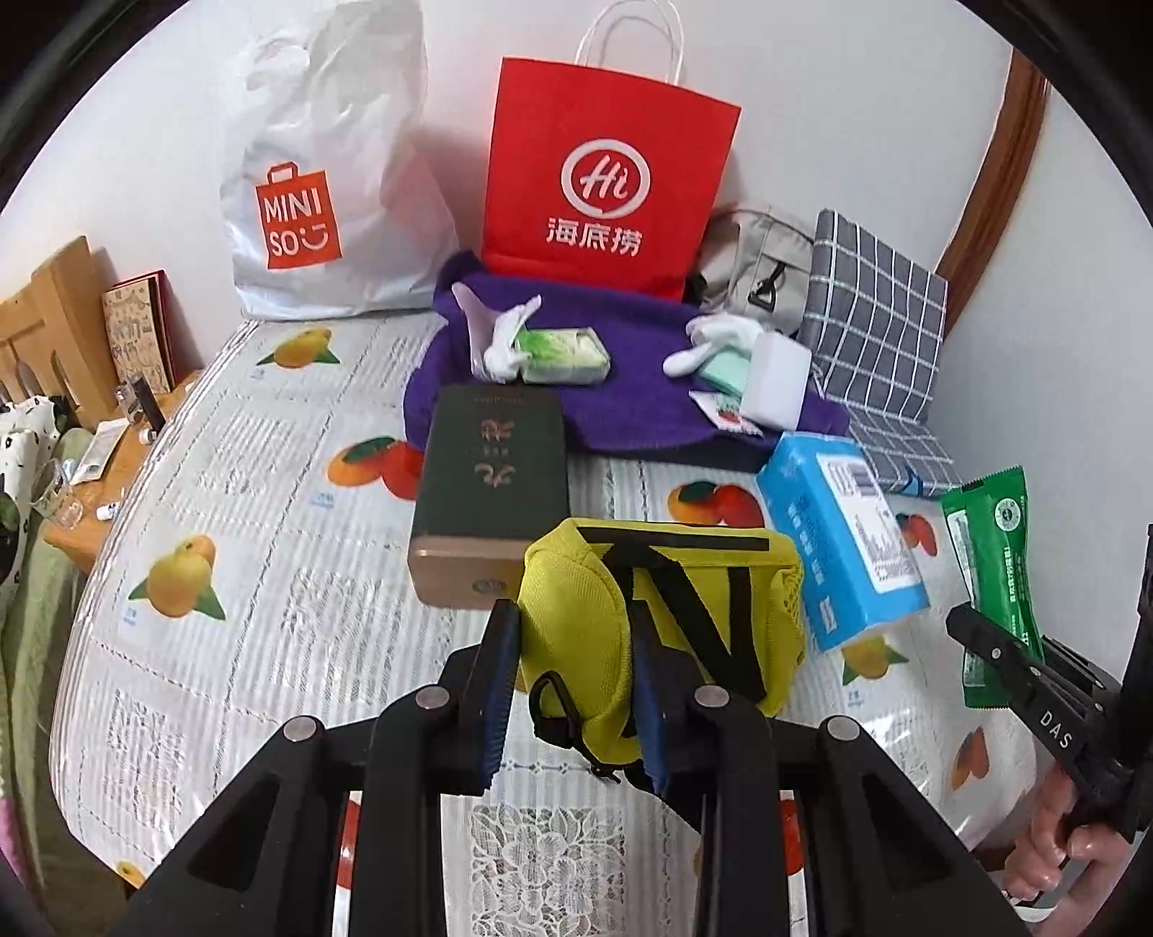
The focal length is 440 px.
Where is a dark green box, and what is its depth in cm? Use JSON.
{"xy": [491, 490], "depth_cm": 21.9}
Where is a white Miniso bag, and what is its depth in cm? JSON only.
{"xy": [318, 187], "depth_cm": 24.7}
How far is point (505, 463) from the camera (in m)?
0.23
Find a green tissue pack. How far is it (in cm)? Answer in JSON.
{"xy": [563, 353], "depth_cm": 35.5}
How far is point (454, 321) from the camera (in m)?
0.33
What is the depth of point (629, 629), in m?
0.11
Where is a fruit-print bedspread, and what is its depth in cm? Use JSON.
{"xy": [253, 576], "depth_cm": 22.3}
